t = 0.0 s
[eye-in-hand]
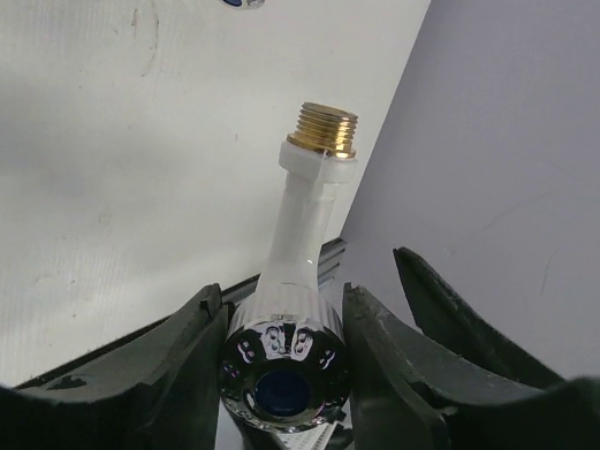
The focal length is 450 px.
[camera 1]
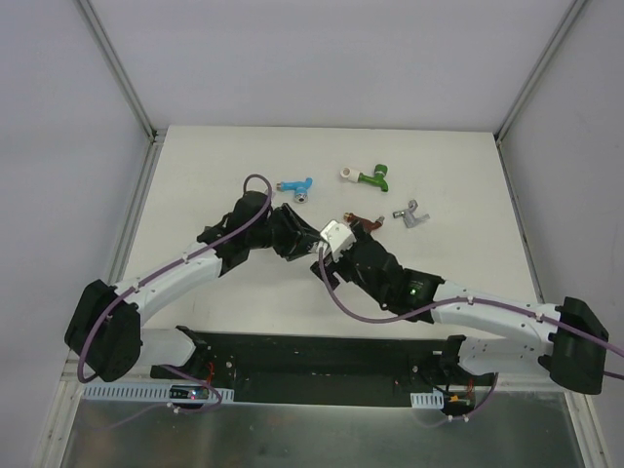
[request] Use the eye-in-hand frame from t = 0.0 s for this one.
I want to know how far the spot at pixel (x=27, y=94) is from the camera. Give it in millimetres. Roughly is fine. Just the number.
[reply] 210
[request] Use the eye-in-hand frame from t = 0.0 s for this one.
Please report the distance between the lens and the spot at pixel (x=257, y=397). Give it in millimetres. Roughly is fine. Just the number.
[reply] 125
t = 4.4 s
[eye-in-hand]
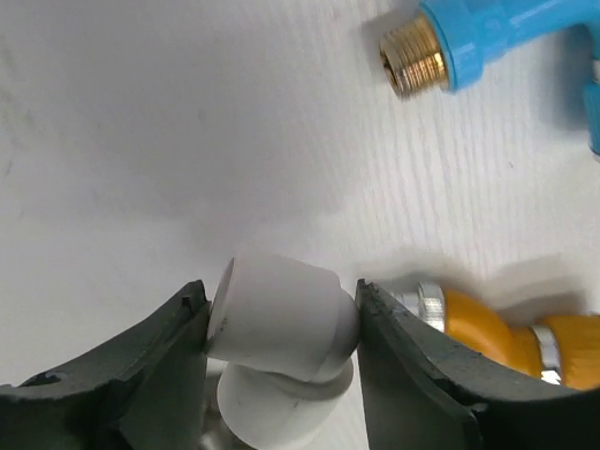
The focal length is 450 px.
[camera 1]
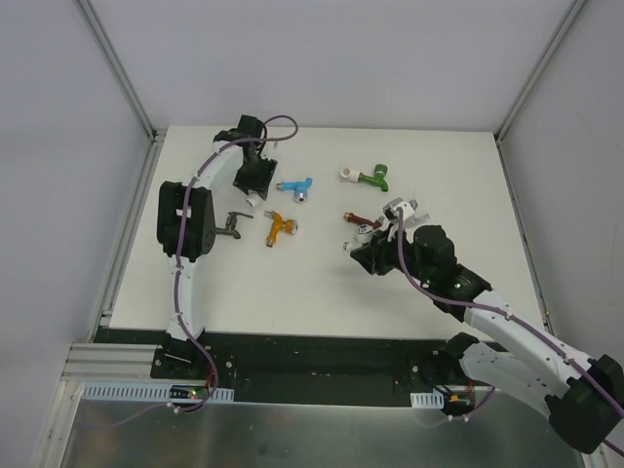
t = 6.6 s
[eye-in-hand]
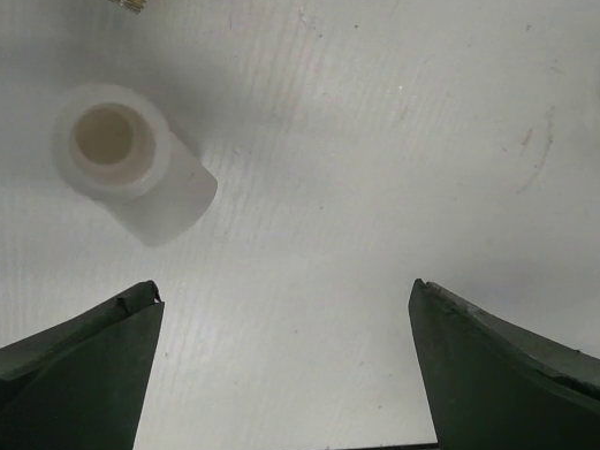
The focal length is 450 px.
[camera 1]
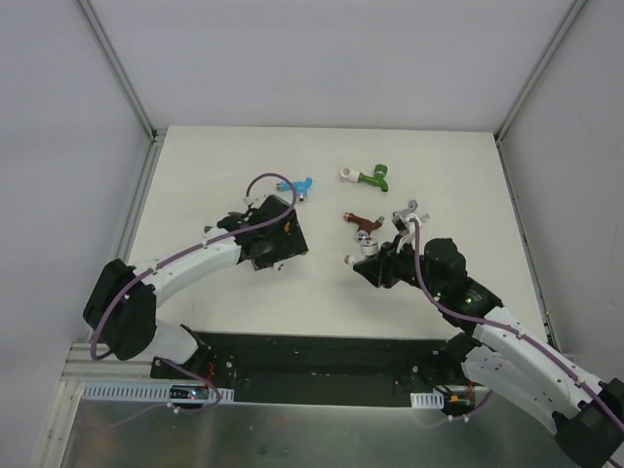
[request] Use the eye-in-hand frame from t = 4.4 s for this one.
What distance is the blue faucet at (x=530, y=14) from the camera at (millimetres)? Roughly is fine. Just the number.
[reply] 124
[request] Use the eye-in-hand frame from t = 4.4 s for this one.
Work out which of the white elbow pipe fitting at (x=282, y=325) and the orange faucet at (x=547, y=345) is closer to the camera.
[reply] white elbow pipe fitting
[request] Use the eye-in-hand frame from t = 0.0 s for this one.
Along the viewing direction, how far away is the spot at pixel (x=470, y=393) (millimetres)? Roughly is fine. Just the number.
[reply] 61
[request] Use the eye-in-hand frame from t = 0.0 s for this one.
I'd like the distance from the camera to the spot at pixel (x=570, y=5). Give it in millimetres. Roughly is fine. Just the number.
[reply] 609
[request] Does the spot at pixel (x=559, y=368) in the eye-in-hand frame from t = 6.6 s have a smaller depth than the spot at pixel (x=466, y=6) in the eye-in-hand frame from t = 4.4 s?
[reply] yes
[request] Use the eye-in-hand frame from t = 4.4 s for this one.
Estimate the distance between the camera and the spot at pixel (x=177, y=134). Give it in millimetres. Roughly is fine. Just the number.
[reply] 159
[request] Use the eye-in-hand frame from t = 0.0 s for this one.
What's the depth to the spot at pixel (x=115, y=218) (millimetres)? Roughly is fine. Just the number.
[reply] 296
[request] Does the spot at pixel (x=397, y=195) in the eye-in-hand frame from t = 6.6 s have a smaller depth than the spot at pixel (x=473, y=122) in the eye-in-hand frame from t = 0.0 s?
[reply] yes
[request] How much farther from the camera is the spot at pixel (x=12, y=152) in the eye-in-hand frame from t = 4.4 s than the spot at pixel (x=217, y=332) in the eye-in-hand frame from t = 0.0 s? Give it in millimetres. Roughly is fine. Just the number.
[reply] 37
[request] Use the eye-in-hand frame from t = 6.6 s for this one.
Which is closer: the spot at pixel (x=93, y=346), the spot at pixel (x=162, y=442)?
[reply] spot at pixel (x=93, y=346)
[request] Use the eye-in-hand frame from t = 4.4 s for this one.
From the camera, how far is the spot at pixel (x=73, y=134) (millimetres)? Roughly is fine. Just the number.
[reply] 158
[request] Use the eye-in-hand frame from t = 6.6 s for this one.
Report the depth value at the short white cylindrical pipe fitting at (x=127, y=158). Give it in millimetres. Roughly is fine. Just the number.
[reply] 178
